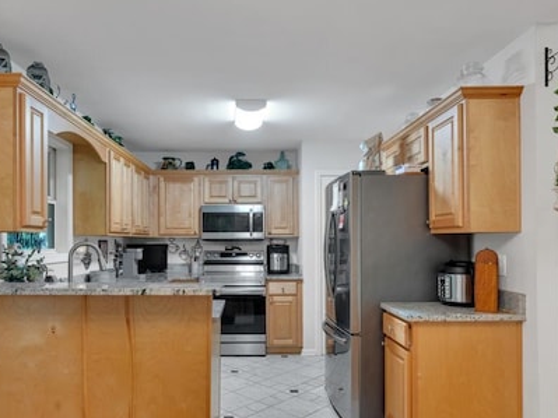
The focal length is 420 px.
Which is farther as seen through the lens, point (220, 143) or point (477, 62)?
point (220, 143)

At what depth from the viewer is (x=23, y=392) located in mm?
2015

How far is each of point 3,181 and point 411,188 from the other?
245 cm

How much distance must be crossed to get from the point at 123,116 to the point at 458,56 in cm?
272

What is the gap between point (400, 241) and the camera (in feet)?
9.32

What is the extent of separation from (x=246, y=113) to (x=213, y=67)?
0.75m

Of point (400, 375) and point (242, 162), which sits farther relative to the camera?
point (242, 162)

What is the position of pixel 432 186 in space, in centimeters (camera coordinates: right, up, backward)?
(98, 14, -278)

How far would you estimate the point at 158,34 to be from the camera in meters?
2.29

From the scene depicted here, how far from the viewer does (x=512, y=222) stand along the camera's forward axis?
2.37m

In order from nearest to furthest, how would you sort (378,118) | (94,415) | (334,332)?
(94,415) → (334,332) → (378,118)

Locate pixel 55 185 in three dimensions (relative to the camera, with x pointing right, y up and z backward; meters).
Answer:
(-1.93, 0.20, -3.45)

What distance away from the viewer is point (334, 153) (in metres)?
4.93

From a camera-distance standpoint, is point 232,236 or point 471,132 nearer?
point 471,132

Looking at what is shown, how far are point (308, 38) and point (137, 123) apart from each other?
222cm

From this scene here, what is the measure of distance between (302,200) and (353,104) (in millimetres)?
1530

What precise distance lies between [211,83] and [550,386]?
2.75 m

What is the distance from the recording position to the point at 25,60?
256cm

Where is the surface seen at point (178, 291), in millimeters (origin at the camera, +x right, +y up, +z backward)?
(-490, -401, -1955)

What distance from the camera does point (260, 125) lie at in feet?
13.3

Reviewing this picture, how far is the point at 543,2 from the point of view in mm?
2151

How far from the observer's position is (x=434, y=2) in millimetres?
2109

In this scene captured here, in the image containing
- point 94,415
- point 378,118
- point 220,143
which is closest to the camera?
point 94,415
